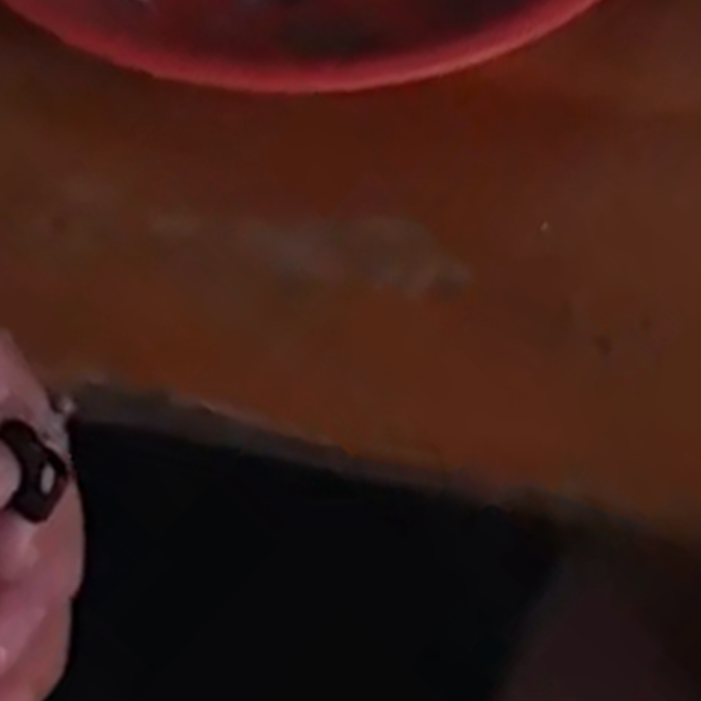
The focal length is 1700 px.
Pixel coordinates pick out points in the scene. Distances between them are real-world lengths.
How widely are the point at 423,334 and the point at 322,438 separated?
33 millimetres

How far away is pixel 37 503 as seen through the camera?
0.29 m

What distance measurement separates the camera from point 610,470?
0.37m

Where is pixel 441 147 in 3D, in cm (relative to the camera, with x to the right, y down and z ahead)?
(2.1, -4.8, 39.6)

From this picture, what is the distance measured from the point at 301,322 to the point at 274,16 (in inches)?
3.61

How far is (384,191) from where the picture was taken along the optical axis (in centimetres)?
39.4

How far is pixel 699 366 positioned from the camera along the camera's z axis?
373 millimetres

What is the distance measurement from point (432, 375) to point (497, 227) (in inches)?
1.59

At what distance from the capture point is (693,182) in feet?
1.29

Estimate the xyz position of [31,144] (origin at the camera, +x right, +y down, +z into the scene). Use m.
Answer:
(-0.077, -0.050, 0.409)

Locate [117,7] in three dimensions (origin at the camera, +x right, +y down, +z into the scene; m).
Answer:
(-0.060, -0.089, 0.436)

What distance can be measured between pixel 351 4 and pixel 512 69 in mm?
53

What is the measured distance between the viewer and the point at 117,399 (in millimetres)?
380

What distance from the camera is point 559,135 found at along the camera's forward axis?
39.8 cm

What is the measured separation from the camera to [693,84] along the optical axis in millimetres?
404

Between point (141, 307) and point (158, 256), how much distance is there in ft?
0.04

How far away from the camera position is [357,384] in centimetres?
37.6

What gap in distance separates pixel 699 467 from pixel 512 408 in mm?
42
